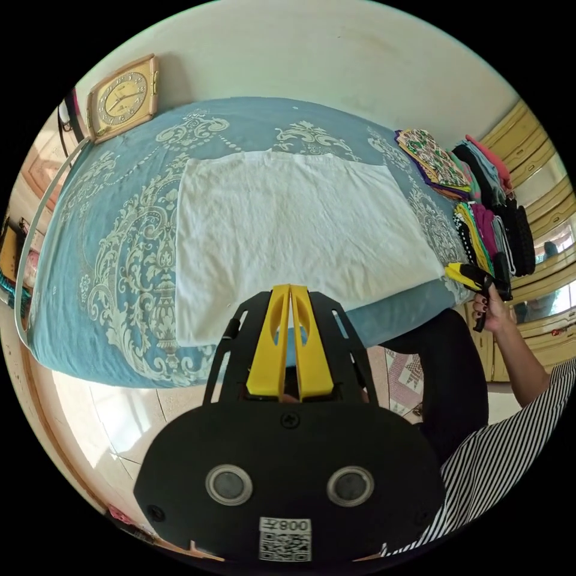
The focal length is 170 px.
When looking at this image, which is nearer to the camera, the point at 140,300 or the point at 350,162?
the point at 140,300

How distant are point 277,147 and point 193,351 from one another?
0.605 metres

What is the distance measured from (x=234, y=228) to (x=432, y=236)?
67.9 centimetres

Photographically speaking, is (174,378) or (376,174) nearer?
(174,378)

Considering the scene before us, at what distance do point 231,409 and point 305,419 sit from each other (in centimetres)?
2.6

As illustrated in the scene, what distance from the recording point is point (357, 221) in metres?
0.394

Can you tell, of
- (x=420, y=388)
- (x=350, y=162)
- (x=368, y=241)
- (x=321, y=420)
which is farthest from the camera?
(x=420, y=388)

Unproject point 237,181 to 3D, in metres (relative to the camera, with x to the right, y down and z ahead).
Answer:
(-0.126, -0.274, 0.351)

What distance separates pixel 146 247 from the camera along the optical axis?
28.1 cm

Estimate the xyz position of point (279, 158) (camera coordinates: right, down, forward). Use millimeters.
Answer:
(-29, -384, 392)

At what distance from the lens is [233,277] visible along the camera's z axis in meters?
0.292

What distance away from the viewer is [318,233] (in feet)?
1.170

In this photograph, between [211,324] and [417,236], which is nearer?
[211,324]

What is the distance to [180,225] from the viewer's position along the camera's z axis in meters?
0.297

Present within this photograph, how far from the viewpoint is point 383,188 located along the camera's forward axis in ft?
1.489

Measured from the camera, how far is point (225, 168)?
1.154ft

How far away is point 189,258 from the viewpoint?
0.286 metres

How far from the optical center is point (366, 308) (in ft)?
1.108

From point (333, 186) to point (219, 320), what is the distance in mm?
437

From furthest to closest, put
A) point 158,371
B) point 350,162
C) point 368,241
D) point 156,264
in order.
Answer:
point 350,162 > point 368,241 > point 156,264 > point 158,371

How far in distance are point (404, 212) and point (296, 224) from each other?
0.401 m

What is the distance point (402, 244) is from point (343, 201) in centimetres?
21.0

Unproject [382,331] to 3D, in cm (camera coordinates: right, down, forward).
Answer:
(21.2, 8.7, 34.5)
